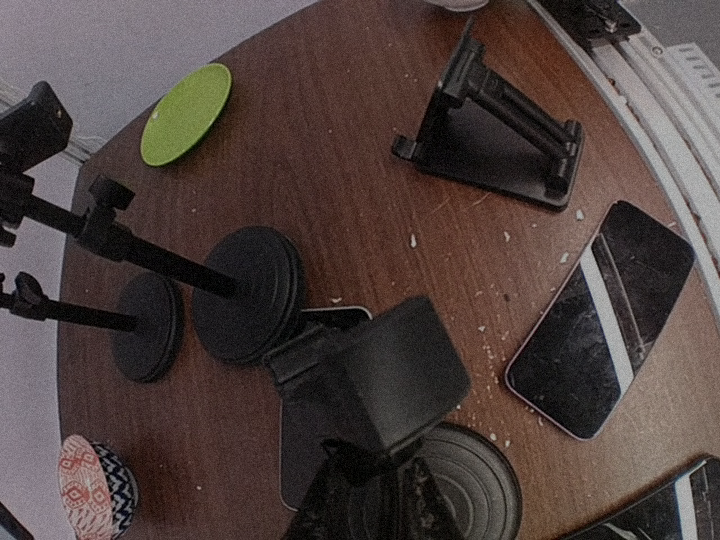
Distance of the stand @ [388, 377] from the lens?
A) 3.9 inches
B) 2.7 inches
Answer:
B
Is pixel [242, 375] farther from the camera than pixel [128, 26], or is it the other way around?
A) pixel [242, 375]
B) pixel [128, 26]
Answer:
B
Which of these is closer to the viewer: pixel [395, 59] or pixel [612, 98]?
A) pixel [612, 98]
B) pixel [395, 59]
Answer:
A
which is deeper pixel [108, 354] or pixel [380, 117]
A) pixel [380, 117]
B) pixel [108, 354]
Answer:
B
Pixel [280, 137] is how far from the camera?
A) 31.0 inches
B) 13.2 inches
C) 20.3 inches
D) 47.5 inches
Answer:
B
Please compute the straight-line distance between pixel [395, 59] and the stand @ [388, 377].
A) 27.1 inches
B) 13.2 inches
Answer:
B
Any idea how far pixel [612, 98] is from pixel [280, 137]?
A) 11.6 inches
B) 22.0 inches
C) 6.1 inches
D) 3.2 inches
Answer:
A
